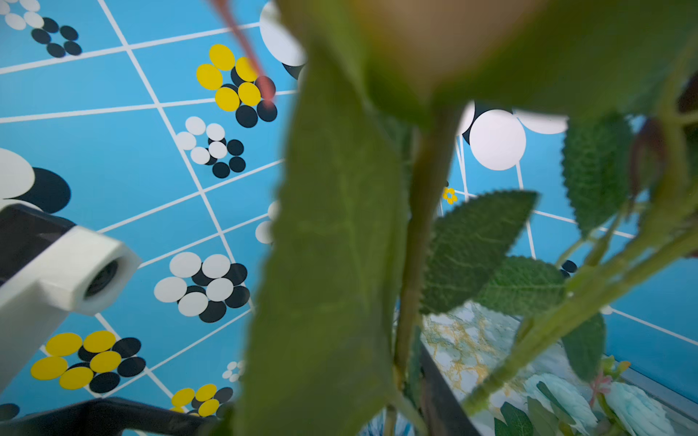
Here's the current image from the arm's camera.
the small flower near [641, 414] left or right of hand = Right
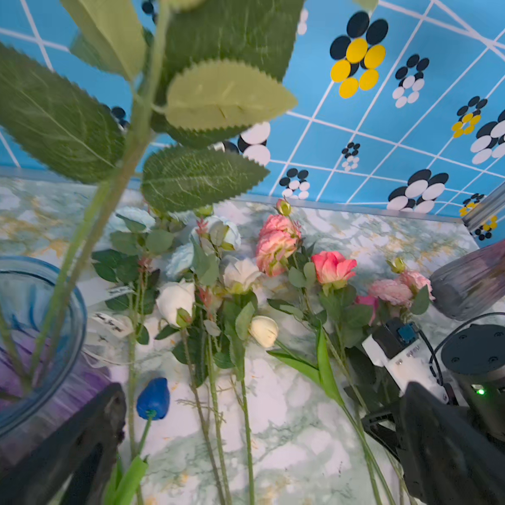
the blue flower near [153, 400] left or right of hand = Left
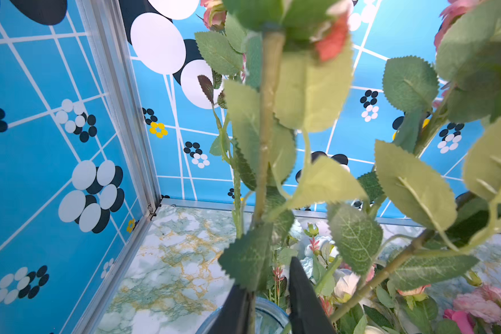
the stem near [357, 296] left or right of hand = Right
